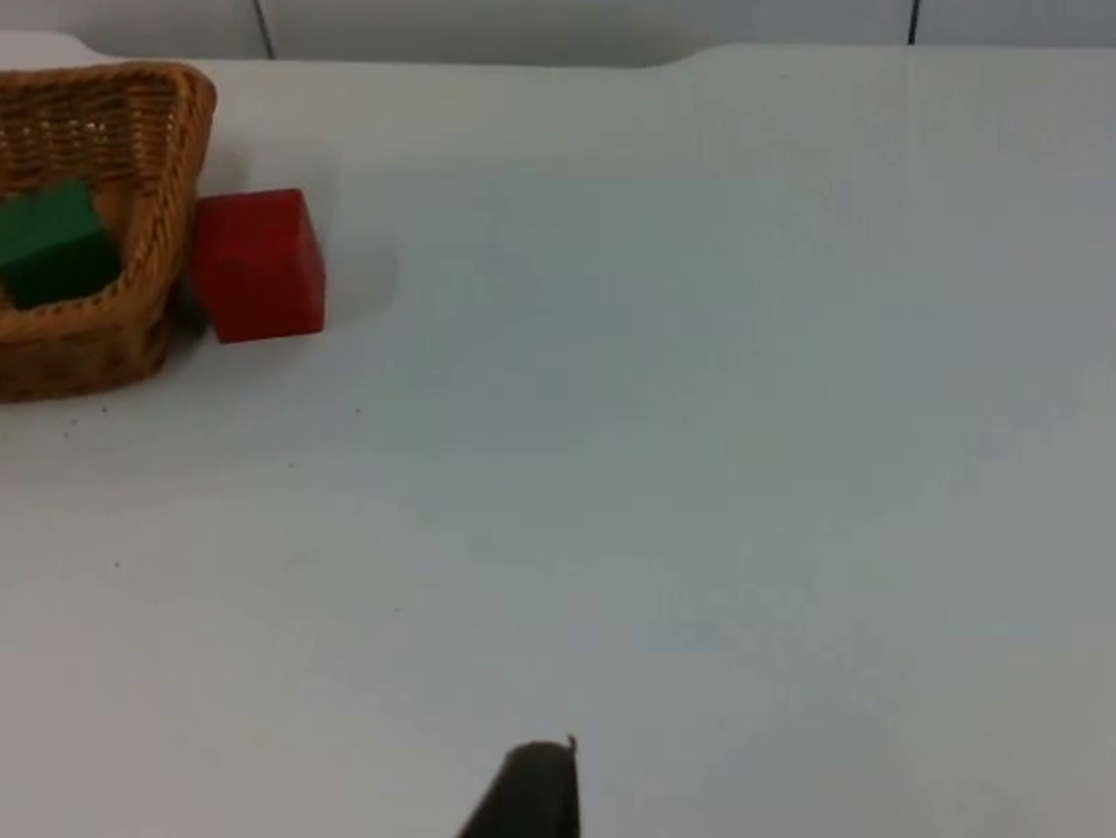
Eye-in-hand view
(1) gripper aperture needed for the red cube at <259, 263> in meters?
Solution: around 0.063 metres
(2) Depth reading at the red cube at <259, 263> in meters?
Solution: around 0.541 metres
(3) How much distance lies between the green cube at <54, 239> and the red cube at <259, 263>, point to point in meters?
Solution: around 0.085 metres
